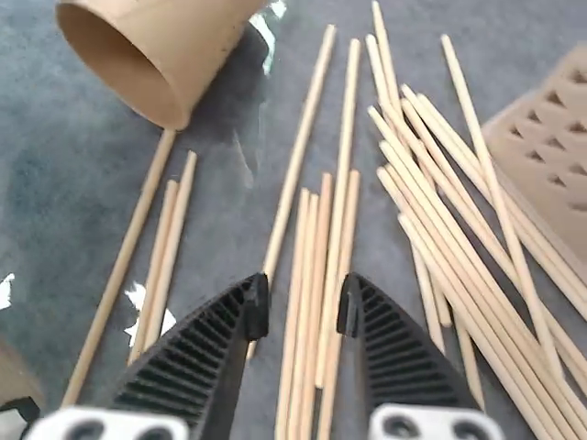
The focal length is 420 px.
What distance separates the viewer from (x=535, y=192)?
0.739 feet

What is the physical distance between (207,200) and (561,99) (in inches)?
6.87

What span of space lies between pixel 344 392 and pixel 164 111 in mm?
176

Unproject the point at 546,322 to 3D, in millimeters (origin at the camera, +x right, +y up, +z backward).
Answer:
(133, -55, -216)

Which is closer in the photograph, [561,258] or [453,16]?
[561,258]

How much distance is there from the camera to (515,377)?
0.208 m

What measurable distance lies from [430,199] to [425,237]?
0.072 feet

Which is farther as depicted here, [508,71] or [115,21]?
[508,71]

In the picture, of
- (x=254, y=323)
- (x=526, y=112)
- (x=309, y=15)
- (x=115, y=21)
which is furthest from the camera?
(x=309, y=15)

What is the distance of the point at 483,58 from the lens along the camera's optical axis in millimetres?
254

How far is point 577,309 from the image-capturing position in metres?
0.223

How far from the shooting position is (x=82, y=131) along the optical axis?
241mm

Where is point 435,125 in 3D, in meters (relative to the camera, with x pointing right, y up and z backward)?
(0.085, 0.052, -0.241)

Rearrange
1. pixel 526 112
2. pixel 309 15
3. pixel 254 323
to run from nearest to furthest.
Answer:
pixel 254 323 → pixel 526 112 → pixel 309 15

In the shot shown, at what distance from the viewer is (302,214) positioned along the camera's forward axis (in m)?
0.230

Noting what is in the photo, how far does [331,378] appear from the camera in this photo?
0.684 feet

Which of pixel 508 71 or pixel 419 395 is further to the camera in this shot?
pixel 508 71

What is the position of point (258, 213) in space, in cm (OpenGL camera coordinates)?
(-1.7, 0.1, -23.2)

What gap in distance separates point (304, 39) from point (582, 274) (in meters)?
0.207

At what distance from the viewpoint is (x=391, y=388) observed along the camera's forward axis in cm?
8.6

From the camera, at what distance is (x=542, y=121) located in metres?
0.191

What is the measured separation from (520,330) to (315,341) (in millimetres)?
104

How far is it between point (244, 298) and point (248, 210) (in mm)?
117
